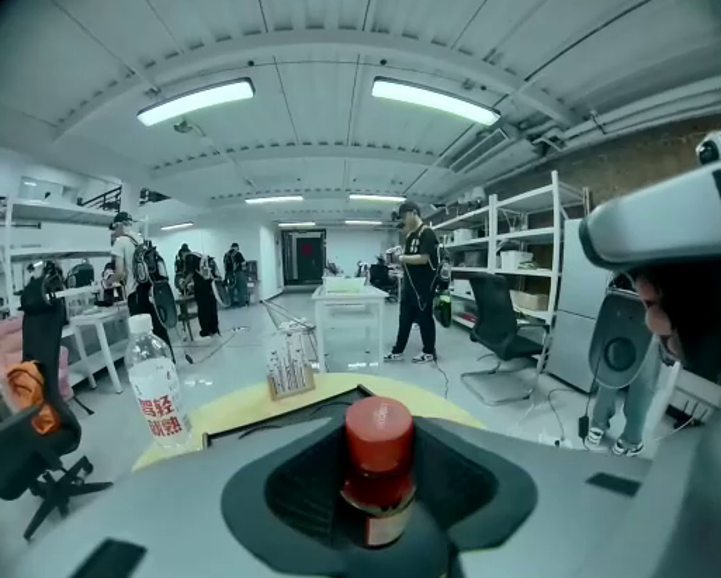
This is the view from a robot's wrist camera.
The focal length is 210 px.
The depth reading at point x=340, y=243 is 17.2 ft.
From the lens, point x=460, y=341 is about 8.9 ft away.
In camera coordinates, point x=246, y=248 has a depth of 16.1 ft.
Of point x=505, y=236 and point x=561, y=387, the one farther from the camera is point x=505, y=236.
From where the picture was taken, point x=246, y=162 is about 9.9 ft away.
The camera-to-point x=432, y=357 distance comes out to 7.0 ft.
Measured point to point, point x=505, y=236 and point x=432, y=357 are 5.6 ft apart.
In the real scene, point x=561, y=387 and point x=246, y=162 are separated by 16.3 ft, point to point.
